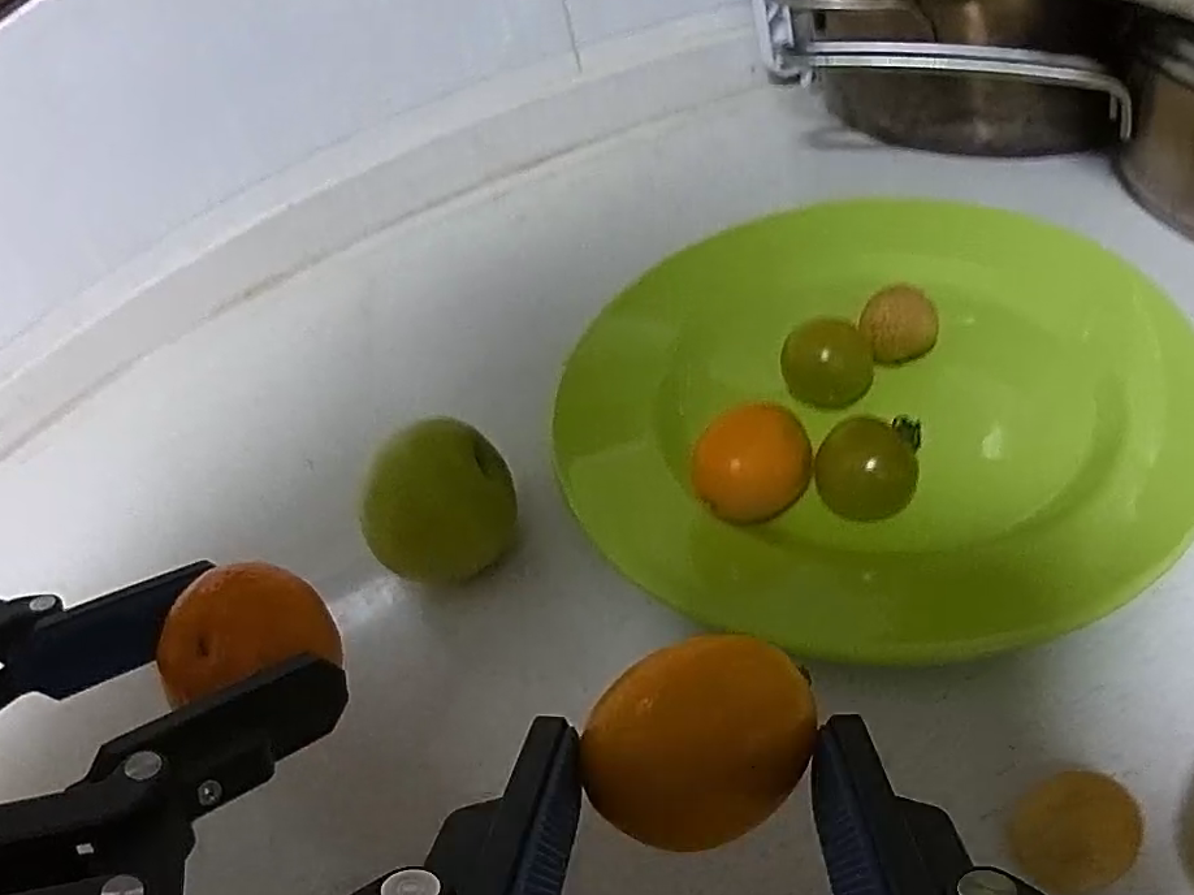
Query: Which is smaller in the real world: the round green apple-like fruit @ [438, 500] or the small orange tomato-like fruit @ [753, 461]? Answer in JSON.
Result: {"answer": "small orange tomato-like fruit"}
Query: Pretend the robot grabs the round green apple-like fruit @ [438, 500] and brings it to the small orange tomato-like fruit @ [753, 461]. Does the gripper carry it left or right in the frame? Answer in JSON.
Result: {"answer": "right"}
